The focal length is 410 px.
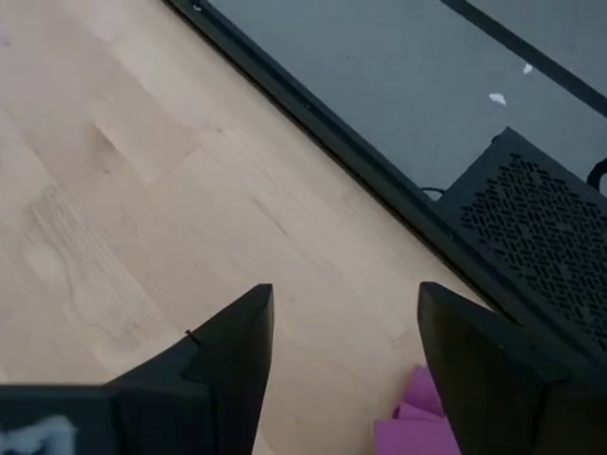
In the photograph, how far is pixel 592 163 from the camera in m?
1.24

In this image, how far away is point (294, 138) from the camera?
0.31 m

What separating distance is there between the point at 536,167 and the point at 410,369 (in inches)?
19.04

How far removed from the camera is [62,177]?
299mm

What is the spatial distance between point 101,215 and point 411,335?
22.6 cm

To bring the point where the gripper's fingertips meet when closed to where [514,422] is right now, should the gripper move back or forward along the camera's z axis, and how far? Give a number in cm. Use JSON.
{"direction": "back", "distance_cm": 4.4}

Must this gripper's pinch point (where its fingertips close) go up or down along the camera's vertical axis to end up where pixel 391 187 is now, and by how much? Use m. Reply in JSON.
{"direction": "up", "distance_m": 0.046}

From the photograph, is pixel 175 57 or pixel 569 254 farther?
pixel 569 254

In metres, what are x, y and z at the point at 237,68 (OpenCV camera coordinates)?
(-0.054, -0.128, 0.331)

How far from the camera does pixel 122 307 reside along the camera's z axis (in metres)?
0.27

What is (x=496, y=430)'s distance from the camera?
7.0cm

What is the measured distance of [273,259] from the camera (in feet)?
0.90

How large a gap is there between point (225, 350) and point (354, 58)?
57.17 inches

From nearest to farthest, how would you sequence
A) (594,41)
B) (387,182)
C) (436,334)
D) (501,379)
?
(501,379) → (436,334) → (387,182) → (594,41)

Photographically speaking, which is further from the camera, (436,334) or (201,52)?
(201,52)

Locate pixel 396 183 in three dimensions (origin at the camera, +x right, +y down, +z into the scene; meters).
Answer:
(0.062, -0.029, 0.274)

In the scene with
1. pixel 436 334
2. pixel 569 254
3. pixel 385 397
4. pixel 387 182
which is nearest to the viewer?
pixel 436 334

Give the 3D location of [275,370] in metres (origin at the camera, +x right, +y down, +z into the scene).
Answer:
(-0.017, 0.088, 0.251)

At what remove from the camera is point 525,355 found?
0.07 meters

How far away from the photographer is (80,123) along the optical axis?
1.035 ft

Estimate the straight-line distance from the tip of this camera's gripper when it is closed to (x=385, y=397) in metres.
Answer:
0.16

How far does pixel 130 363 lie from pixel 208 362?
219mm

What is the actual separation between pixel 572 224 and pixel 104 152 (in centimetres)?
59.1

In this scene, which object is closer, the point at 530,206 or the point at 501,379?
the point at 501,379

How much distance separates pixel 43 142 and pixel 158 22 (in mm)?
139

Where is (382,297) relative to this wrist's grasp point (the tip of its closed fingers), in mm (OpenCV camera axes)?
(40, 26, 156)

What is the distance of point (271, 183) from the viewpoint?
295 mm
